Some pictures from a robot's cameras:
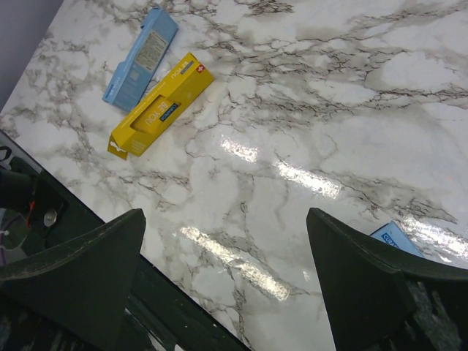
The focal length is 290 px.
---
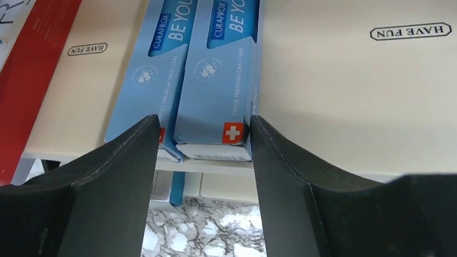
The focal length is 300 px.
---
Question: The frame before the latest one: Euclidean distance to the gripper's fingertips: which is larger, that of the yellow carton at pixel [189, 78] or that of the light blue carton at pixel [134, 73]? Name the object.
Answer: light blue carton

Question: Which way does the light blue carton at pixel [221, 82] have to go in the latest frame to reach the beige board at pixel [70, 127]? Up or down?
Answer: down

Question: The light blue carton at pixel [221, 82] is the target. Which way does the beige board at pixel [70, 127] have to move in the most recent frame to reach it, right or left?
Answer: right

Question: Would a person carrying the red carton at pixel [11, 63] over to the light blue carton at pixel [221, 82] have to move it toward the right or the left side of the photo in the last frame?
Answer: right

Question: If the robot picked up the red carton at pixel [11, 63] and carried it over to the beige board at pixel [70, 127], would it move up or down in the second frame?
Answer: down

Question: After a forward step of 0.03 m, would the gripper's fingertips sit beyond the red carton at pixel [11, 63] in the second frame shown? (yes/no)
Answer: No.

